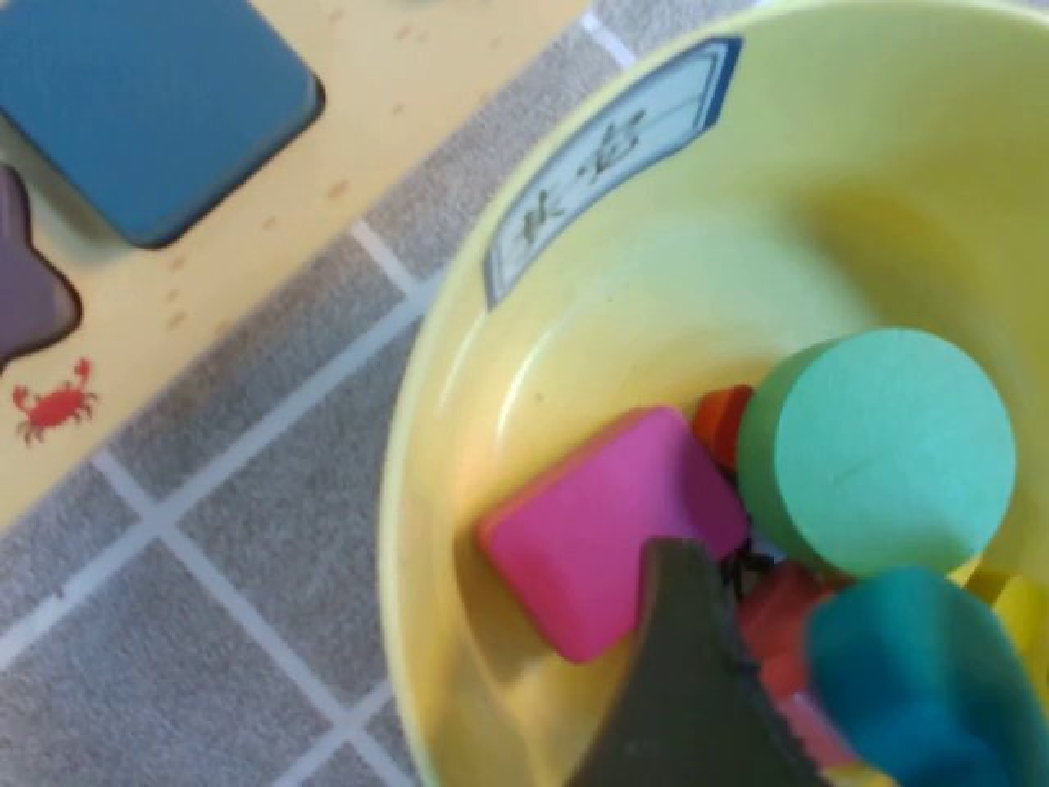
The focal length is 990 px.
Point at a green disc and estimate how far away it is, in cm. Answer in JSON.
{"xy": [879, 451], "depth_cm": 13.7}
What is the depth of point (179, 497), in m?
0.144
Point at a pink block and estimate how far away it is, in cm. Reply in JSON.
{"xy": [607, 523], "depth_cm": 14.3}
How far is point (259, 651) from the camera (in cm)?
14.5
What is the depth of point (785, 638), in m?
0.135
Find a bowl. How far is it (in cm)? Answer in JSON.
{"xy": [541, 328], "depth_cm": 15.1}
